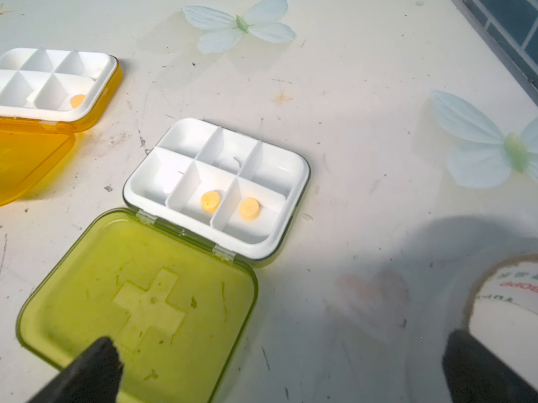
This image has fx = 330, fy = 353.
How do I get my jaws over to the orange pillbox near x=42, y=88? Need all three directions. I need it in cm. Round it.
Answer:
16 cm left, 2 cm up, 17 cm forward
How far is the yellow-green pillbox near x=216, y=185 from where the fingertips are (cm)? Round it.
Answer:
about 11 cm
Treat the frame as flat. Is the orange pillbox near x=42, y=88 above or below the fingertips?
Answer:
above
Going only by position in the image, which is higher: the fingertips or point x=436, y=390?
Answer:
the fingertips
